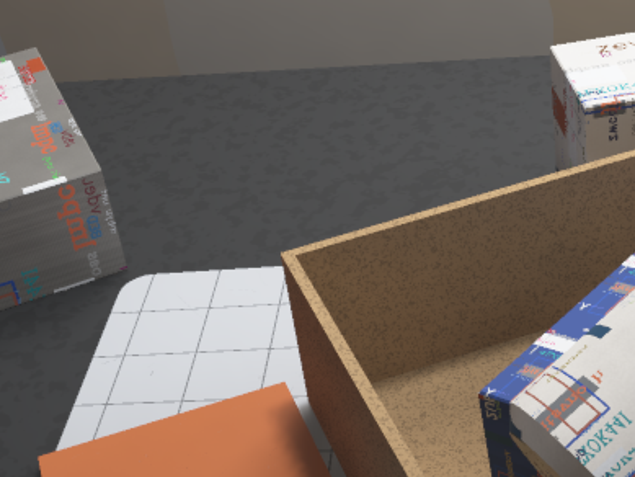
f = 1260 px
Q1. From the viewpoint of this shot, is pixel [312, 448] under 65 centimetres away?
A1. yep

Q2. what depth is pixel [224, 427] at
Use centimeters. Roughly is fine.
A2. about 52 centimetres

Q3. Tell me the distance between the camera and pixel [164, 435]. Use centimeters. Roughly is fine.
A3. about 52 centimetres

Q4. Is it the case that pixel [397, 131] is closer to the camera than pixel [410, 307]?
A4. nope

Q5. Would pixel [426, 468] be more than 70 centimetres from the camera in this shot?
A5. nope

